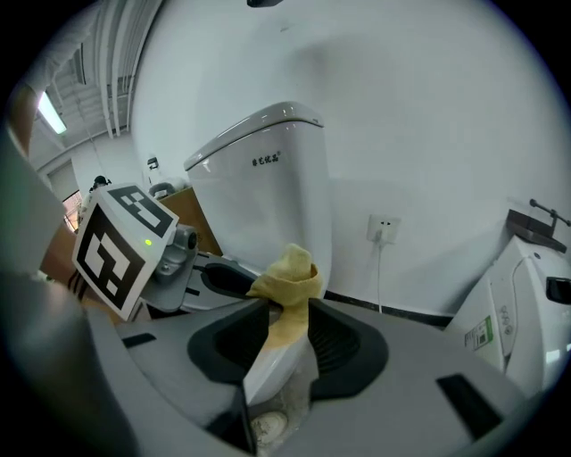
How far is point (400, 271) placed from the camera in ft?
1.211

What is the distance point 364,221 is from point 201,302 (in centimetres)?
41.1

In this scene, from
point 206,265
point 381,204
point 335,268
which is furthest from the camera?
point 335,268

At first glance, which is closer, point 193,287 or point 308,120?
point 193,287

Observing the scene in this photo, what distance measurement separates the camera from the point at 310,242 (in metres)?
0.229

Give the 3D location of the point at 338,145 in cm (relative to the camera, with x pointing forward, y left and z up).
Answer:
(29.9, -13.1, 21.5)

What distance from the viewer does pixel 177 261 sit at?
110 millimetres

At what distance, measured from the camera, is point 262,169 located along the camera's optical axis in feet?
0.619

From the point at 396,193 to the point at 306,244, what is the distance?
0.903 ft

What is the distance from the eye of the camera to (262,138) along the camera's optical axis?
0.533 ft

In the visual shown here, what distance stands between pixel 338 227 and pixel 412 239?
229 mm

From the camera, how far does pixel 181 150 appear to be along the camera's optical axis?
666mm

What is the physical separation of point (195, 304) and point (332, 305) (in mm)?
107

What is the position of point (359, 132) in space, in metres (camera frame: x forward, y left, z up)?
(0.256, -0.173, 0.232)

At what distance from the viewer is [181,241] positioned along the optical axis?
12.1 cm

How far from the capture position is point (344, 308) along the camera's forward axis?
0.081m
